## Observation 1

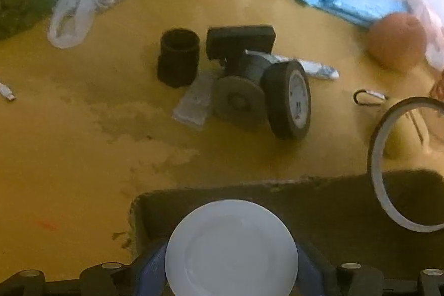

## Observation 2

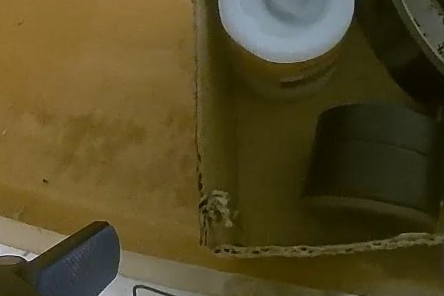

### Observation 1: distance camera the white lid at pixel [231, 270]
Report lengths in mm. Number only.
132

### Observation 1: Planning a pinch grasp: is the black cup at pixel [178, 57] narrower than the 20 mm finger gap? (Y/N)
N

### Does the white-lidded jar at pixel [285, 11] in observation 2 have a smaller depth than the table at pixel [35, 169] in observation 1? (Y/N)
Y

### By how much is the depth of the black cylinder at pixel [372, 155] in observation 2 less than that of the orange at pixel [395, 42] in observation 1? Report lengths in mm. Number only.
225

